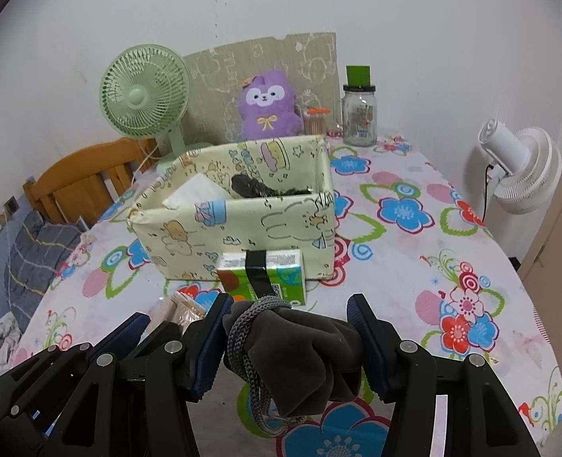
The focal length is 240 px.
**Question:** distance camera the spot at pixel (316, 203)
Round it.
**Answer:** approximately 7 inches

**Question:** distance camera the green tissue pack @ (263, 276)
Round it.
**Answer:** approximately 8 inches

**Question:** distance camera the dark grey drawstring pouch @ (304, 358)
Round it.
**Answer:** approximately 3 inches

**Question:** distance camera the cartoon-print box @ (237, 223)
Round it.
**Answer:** approximately 8 inches

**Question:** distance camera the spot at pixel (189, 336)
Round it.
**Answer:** approximately 3 inches

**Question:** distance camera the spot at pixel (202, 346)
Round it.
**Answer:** approximately 3 inches

